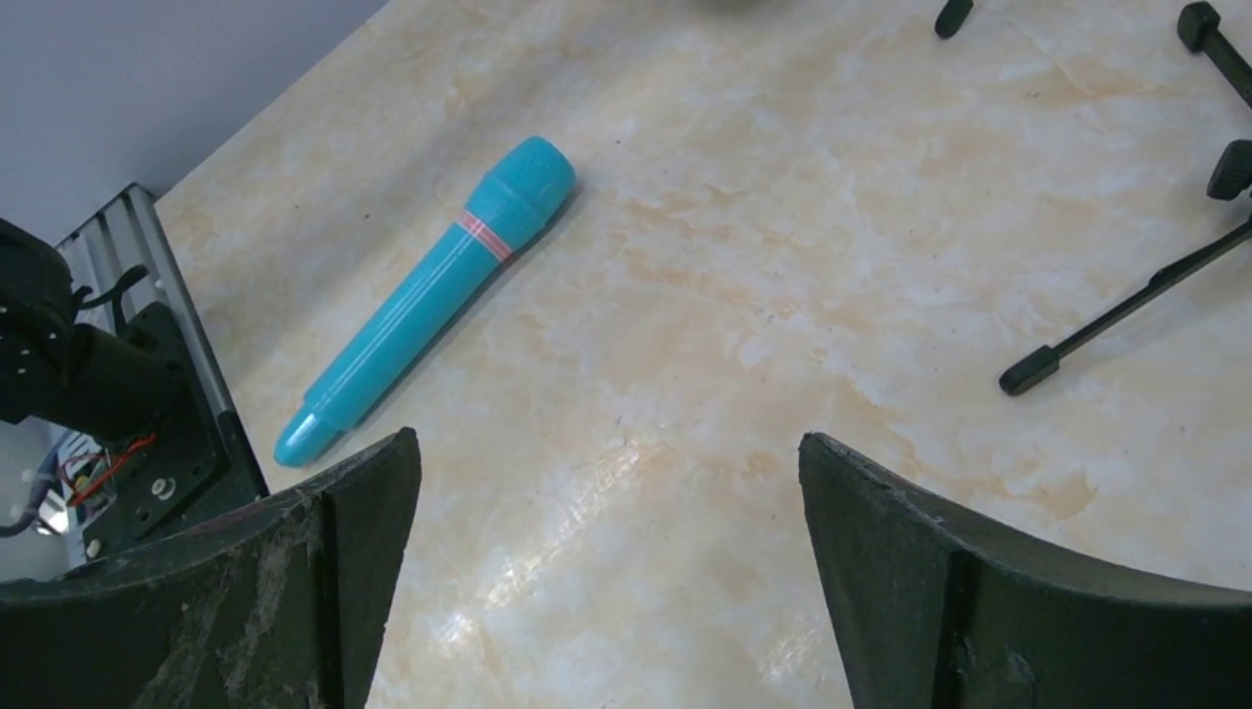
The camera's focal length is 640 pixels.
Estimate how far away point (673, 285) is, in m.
0.338
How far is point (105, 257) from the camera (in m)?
0.569
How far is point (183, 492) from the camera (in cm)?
37.8
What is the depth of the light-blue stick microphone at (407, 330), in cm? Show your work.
Physical span ≈ 23.1 cm
Opposite edges: (296, 466), (557, 149)
Span in pixels = √((557 − 296)² + (466 − 149)²) = 411 px
Depth = focal length × physical span / span in pixels = 640 × 23.1 / 411 = 36.0 cm
